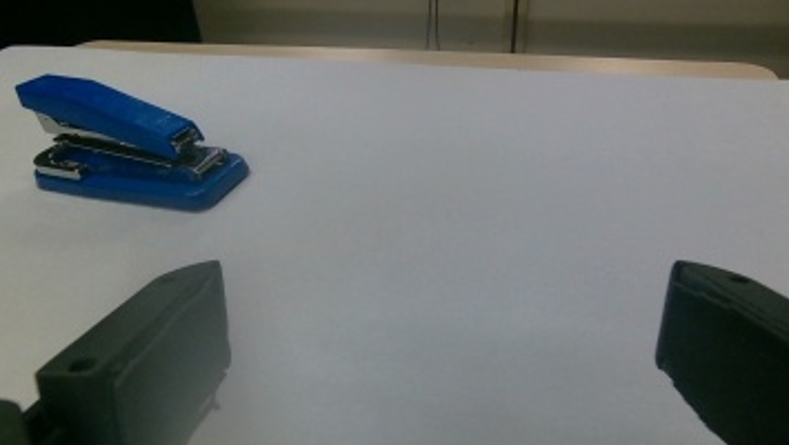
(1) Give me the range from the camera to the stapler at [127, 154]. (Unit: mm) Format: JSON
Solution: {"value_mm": 274}
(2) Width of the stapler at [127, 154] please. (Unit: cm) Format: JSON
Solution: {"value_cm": 5.8}
